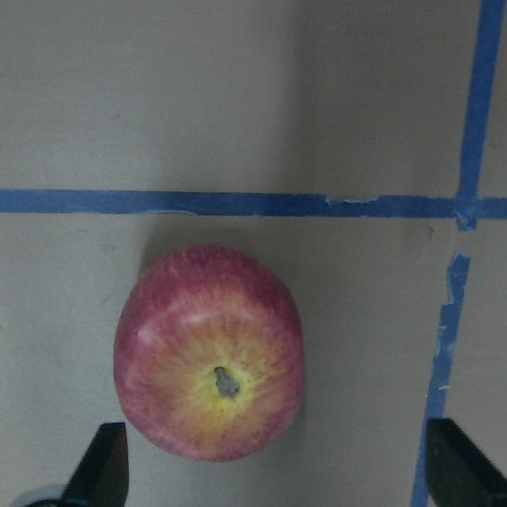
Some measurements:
Ignore everything else; how wide is the maroon apple? Roughly is fine. Answer in a sentence.
=> To grasp the maroon apple, the gripper must open about 7 centimeters.
